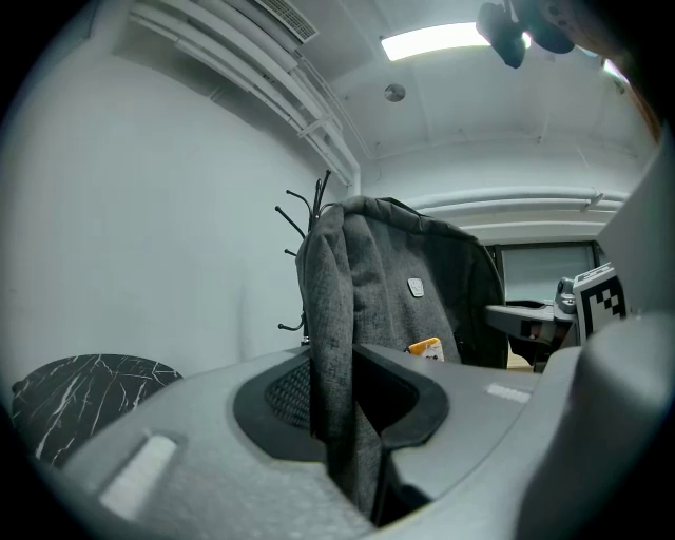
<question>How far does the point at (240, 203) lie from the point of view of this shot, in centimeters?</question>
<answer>107.3 cm</answer>
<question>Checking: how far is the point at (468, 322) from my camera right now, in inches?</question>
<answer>6.6 in</answer>
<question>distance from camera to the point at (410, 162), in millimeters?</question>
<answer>1740 mm</answer>
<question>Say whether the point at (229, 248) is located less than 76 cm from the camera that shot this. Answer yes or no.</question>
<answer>no</answer>
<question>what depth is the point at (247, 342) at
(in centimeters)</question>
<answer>106.2 cm</answer>
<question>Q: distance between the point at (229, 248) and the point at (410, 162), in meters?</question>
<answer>2.242 m</answer>
